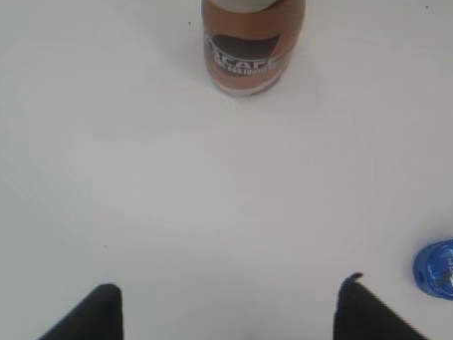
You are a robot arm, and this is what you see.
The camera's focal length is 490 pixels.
Input: From the tips of the fingers, how far forward along the approach axis is the brown bottle? Roughly is fine. Spell it out.
Output: Fifteen centimetres.
Input: How far are the gripper fingertips from the blue translucent pencil sharpener? Roughly is fine. Spell it out.
Output: Twenty-three centimetres.
Input: Which way should you move, and how far in each direction, so you point directly at the brown bottle? Roughly is fine. Spell it out.
Output: Right: one centimetre; up: seven centimetres.
